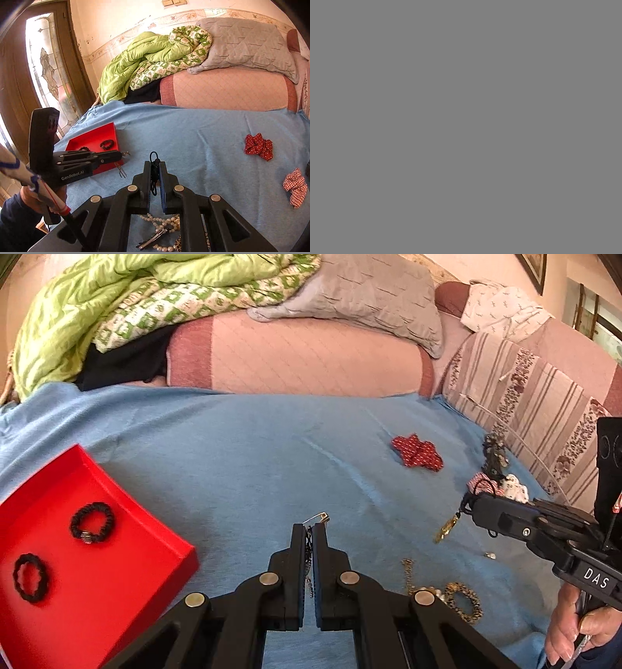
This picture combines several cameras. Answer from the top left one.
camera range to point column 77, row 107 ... 101.5 cm
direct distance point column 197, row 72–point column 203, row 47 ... 13.0 cm
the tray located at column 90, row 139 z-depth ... 47.9 cm
